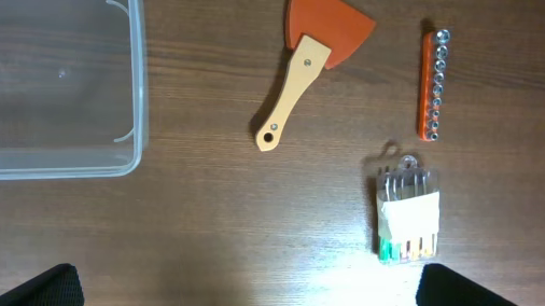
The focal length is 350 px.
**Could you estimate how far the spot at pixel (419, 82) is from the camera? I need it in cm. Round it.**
About 42 cm

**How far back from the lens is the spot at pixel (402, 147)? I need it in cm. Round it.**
About 42 cm

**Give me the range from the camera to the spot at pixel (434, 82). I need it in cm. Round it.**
About 41 cm

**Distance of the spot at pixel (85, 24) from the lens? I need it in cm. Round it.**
About 35 cm

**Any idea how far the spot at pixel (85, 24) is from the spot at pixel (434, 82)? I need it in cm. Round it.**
About 38 cm

